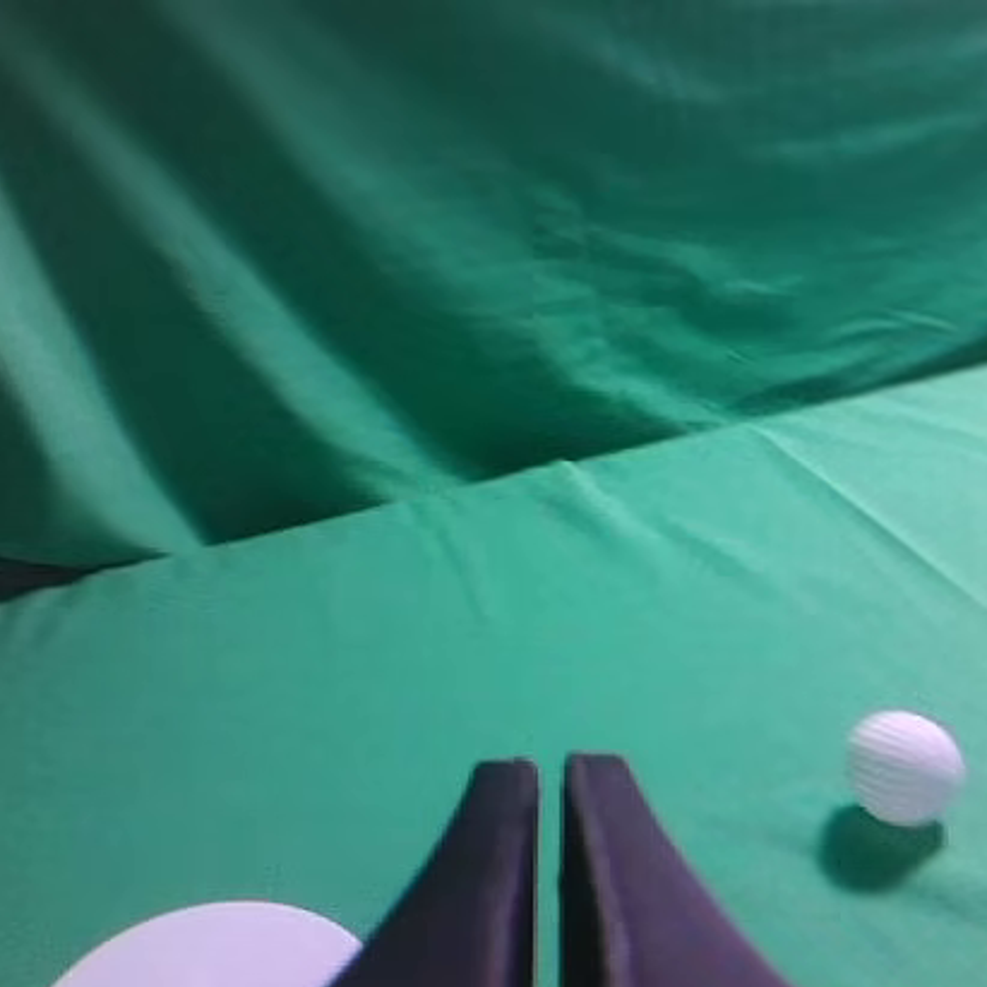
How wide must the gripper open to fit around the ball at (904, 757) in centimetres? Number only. 3.8
